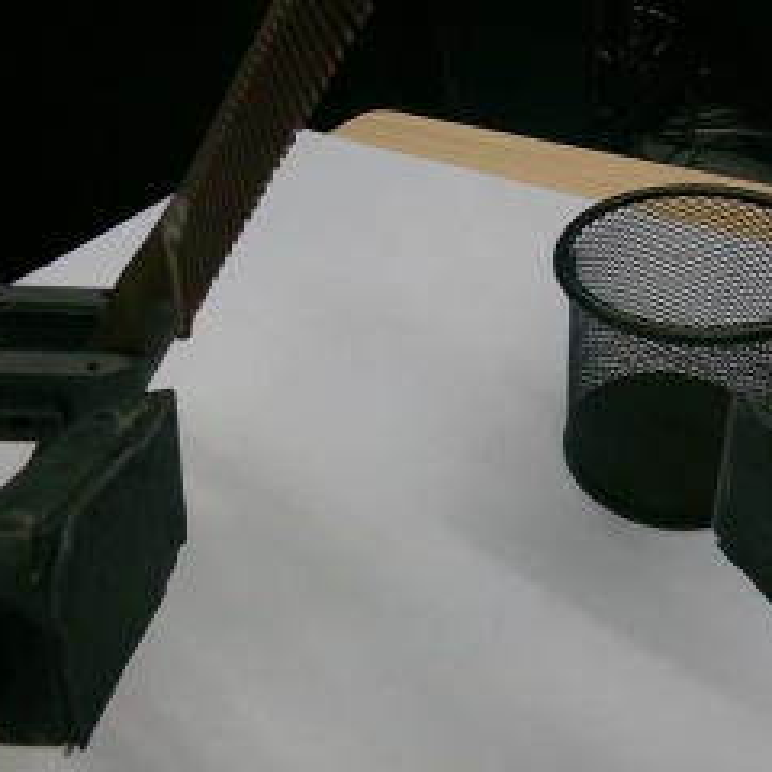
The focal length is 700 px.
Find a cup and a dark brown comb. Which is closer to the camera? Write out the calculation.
Cup: pixel (702, 271), depth ≈ 26.5 cm
Dark brown comb: pixel (307, 33), depth ≈ 11.9 cm
Depths: 11.9 < 26.5
Closer to the camera: dark brown comb
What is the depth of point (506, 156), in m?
0.55
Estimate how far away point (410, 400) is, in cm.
33.9
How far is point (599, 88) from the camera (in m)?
1.62
